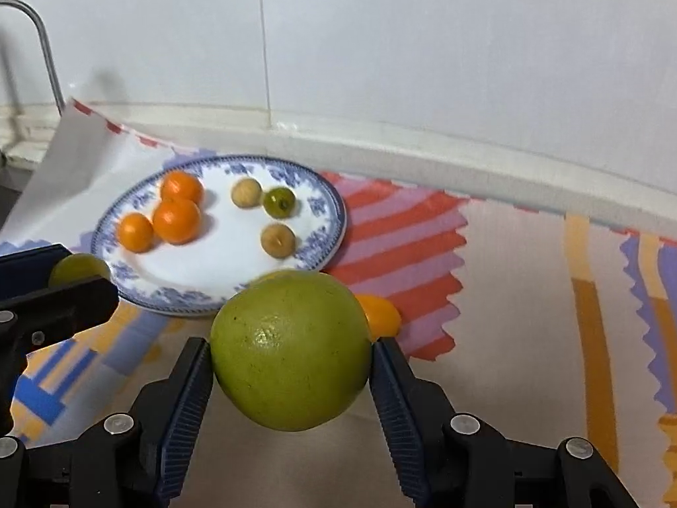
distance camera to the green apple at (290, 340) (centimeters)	10.0
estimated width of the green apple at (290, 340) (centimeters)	4.4
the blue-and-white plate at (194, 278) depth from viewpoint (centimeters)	29.8
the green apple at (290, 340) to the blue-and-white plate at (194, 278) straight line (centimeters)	21.1
